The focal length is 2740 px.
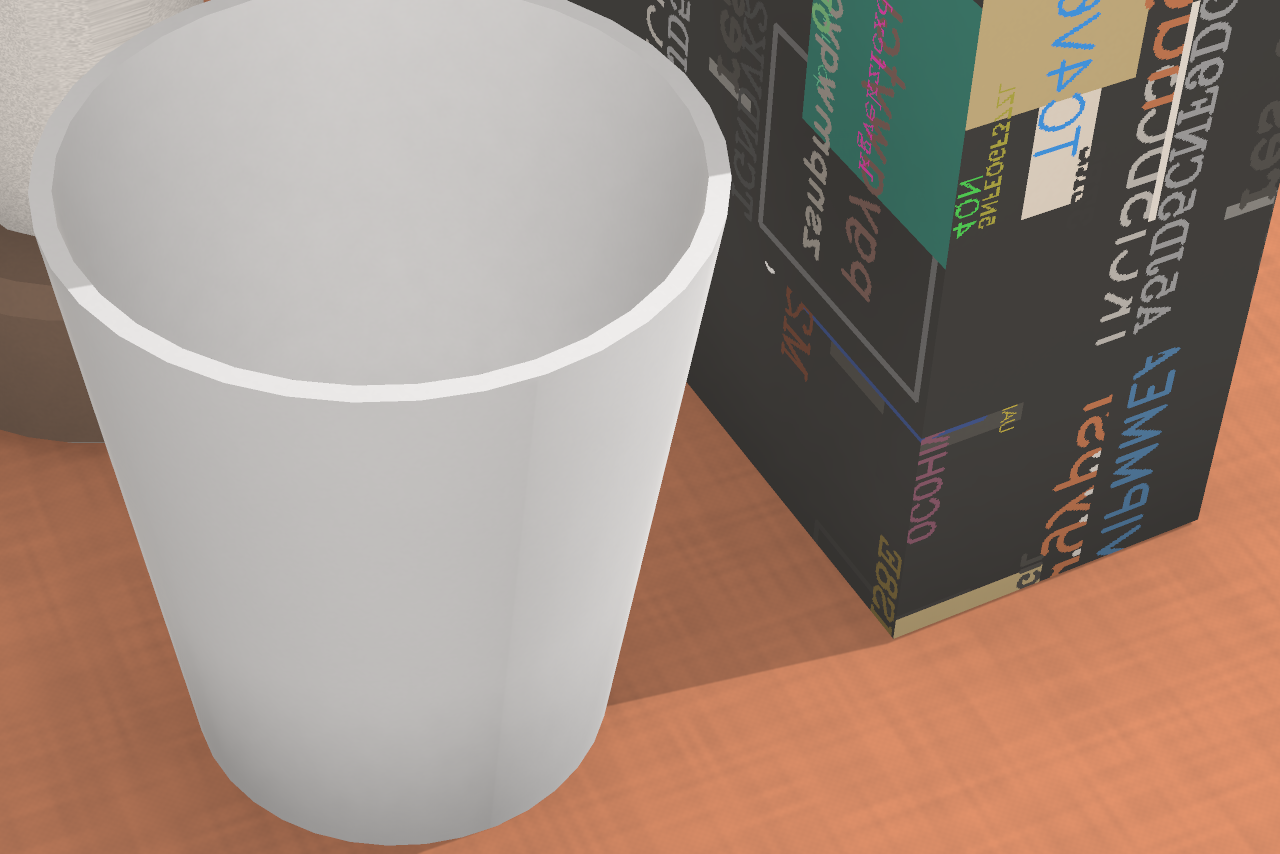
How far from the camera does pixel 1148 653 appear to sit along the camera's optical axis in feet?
1.439

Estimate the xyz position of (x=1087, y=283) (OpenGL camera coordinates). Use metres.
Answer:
(0.066, 0.021, -0.404)

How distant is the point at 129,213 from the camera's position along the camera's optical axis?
38.3cm

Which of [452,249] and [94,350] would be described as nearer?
[94,350]

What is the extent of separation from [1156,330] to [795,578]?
73 mm

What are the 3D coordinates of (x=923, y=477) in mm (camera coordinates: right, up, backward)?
(43, -8, -414)

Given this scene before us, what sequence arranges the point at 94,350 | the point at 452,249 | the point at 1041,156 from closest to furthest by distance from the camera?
1. the point at 94,350
2. the point at 1041,156
3. the point at 452,249

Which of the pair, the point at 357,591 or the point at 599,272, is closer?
the point at 357,591

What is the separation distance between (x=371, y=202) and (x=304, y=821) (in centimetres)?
9.3

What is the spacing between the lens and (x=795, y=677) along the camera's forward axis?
432mm

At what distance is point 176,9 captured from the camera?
433 mm

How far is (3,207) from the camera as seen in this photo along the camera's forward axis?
0.449 metres

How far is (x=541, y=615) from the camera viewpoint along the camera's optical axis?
14.63 inches

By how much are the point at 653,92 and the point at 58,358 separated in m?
0.124

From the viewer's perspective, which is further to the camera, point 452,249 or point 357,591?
point 452,249

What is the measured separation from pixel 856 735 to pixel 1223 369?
0.083 m

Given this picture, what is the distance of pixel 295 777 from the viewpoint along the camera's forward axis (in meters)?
0.396

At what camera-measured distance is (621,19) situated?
1.503 ft

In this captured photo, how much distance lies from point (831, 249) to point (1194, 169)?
0.055 metres

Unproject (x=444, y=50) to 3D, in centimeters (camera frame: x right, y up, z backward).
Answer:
(-2.8, 5.4, -39.6)

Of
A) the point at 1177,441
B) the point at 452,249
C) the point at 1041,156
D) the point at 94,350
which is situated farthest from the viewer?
the point at 1177,441

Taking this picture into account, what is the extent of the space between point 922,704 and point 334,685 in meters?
0.103

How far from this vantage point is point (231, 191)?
1.311 feet
